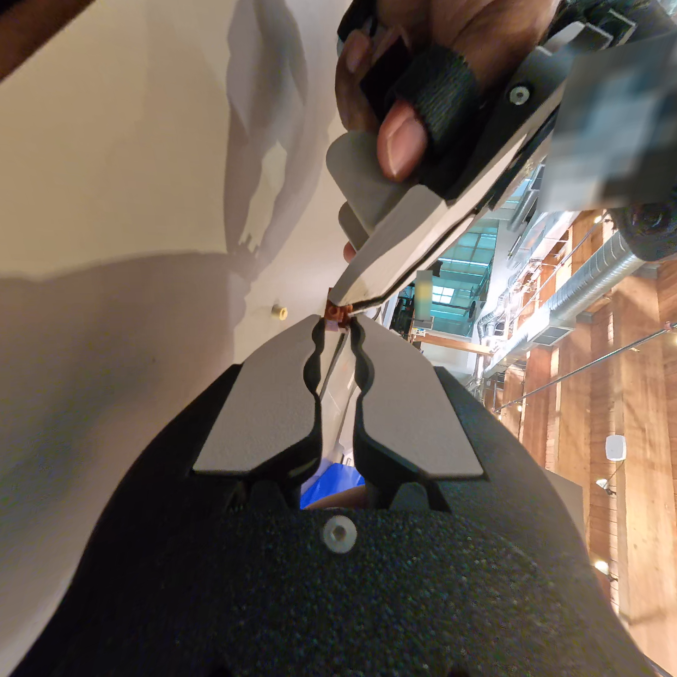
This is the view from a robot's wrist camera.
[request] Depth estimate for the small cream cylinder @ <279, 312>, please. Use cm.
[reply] The small cream cylinder @ <279, 312> sits about 18.3 cm away.
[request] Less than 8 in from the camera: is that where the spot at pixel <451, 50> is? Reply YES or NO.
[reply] YES
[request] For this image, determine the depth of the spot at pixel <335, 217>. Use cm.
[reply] The spot at pixel <335, 217> sits about 25.3 cm away.
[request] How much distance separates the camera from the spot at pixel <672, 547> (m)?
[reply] Roughly 2.503 m from the viewpoint.
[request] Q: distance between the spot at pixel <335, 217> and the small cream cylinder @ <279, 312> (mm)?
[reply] Just about 120 mm.
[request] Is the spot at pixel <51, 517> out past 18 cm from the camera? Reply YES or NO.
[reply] NO
